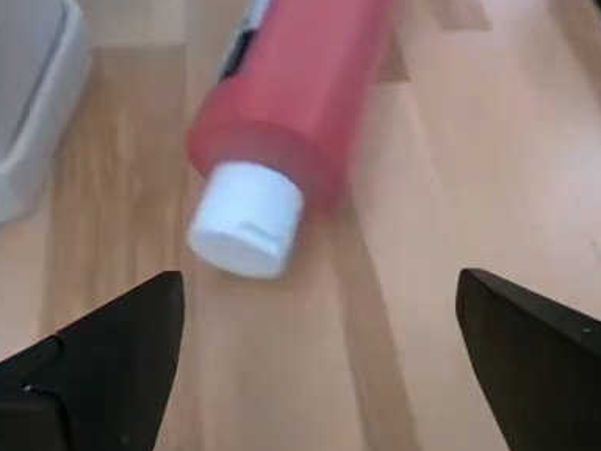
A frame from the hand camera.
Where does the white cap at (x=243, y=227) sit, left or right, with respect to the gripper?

Left

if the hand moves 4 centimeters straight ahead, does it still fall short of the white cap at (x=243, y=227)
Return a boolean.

False

